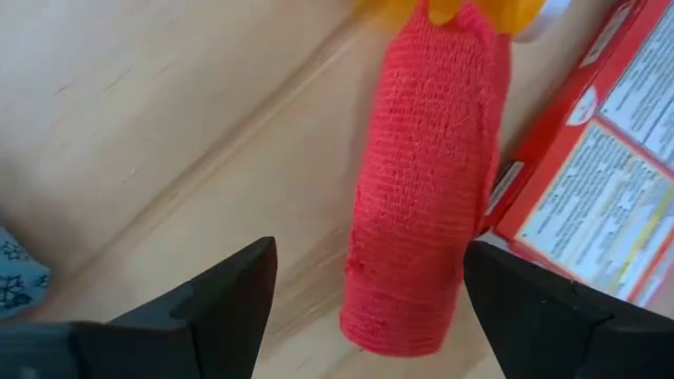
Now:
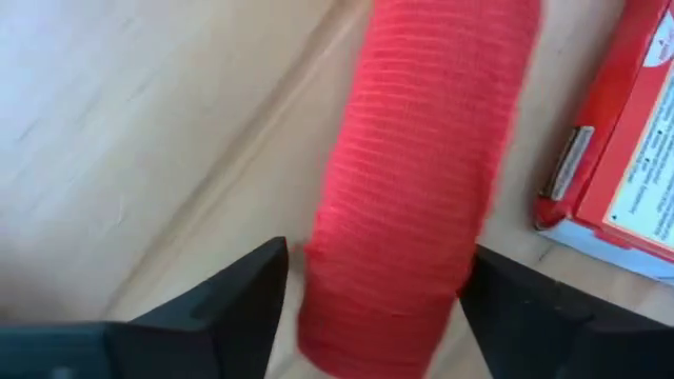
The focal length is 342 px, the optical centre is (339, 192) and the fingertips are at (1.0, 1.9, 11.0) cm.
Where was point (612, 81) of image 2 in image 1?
[542, 132]
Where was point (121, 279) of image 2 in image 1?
[124, 223]
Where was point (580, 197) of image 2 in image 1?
[501, 216]
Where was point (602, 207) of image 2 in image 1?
[516, 227]
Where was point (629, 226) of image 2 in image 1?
[533, 244]
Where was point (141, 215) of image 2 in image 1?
[150, 172]
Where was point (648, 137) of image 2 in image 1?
[560, 178]
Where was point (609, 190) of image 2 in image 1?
[523, 213]
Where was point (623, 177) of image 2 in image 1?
[536, 206]
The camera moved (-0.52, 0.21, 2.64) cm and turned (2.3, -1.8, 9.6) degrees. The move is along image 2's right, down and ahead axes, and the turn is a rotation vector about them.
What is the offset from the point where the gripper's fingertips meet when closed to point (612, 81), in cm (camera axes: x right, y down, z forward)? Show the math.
Same point in image 1: (542, 132)
Lens distortion: small
With the camera's turn undone = (542, 132) rotated by (-2.3, 1.8, -9.6) degrees = (543, 111)
Disparity in x = 543 - 612 = -69 px
Pixels from centre = 543 - 339 = 204 px
Depth = (focal length × move right - pixels from centre × move ahead) / disparity = (342 × (-0.52) - 204 × 2.64) / (-69) = (-177.84 - 538.56) / (-69) = -716.4 / (-69) = 10.4 cm
Right of the camera = (x - centre x) × depth / focal length = (612 - 339) × 10.4 / 342 = 8.3 cm
Down from the camera = (y - centre y) × depth / focal length = (81 - 192) × 10.4 / 342 = -3.4 cm
Offset = (right, down, depth) - fingertips = (8.3, -3.4, 10.4) - (1.0, 1.9, 11.0) = (7.3, -5.3, -0.6) cm
Would closing now pinch that exact spot? no
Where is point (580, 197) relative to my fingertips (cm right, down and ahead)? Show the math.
Same point in image 1: (501, 216)
Lens distortion: small
With the camera's turn undone = (501, 216) rotated by (-2.3, 1.8, -9.6) degrees = (518, 201)
Disparity in x = 518 - 580 = -62 px
Pixels from centre = 518 - 339 = 179 px
Depth = (focal length × move right - pixels from centre × move ahead) / disparity = (342 × (-0.52) - 179 × 2.64) / (-62) = (-177.84 - 472.56) / (-62) = -650.4 / (-62) = 10.5 cm
Right of the camera = (x - centre x) × depth / focal length = (580 - 339) × 10.5 / 342 = 7.4 cm
Down from the camera = (y - centre y) × depth / focal length = (197 - 192) × 10.5 / 342 = 0.2 cm
Offset = (right, down, depth) - fingertips = (7.4, 0.2, 10.5) - (1.0, 1.9, 11.0) = (6.4, -1.7, -0.5) cm
Would closing now pinch that exact spot? no
